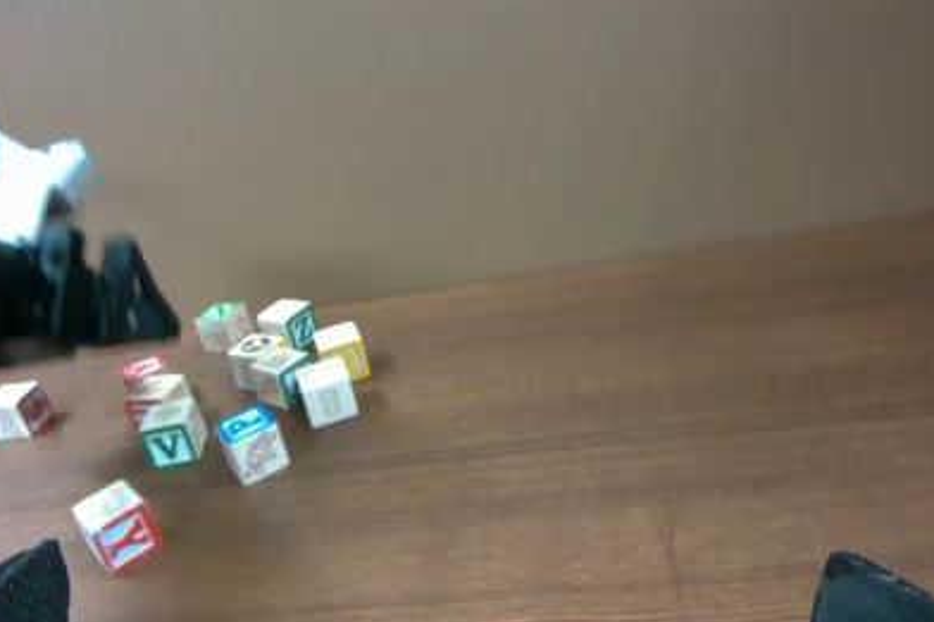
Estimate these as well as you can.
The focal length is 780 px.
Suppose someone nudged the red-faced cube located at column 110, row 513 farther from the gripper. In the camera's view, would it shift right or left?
left
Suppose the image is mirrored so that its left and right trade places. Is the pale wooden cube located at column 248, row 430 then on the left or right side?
right
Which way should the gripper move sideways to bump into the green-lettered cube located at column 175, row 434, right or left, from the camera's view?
left
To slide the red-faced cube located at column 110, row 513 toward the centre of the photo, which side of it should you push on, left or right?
left
